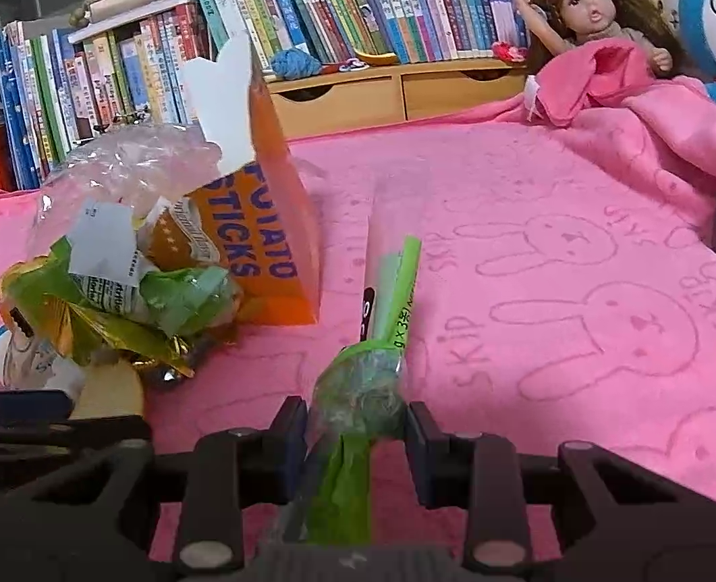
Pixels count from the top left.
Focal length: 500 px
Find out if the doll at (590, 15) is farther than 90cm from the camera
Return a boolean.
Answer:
False
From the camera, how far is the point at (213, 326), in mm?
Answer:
Looks like 237mm.
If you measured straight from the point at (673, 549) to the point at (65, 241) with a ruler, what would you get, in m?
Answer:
I'd say 0.242m.
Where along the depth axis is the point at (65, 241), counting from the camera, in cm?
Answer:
The point at (65, 241) sits about 20.5cm away.
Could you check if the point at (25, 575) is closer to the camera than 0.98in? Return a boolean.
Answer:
False
